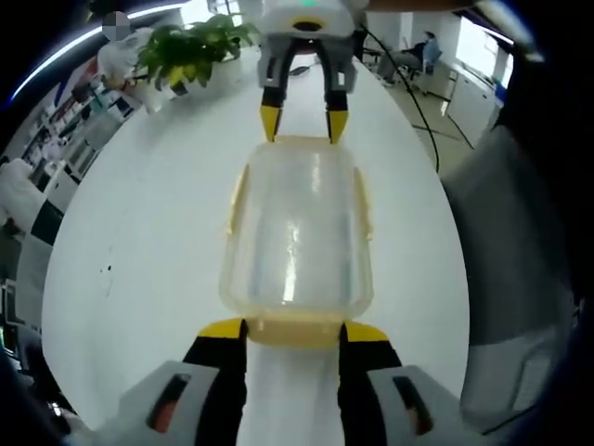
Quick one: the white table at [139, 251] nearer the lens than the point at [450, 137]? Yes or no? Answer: yes
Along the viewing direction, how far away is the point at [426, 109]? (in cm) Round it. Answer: about 183 cm
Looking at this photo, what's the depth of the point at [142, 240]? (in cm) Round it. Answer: about 26 cm
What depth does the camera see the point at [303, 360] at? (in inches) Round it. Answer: about 7 in
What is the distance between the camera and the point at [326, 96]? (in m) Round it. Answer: about 0.16 m
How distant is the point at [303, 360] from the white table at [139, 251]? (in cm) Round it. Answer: about 29 cm
